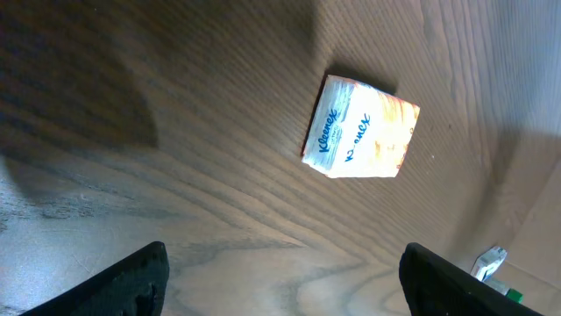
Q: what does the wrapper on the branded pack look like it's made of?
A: It looks like thin, shiny plastic film.
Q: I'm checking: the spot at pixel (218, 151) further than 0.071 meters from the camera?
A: yes
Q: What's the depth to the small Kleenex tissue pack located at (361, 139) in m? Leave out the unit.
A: 0.158
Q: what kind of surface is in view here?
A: It's a brown surface with a visible wood grain, like a tabletop.
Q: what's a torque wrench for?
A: It tightens a bolt or nut to a set torque.
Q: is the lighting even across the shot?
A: No, there are dark shadows on the left and brighter patches elsewhere.
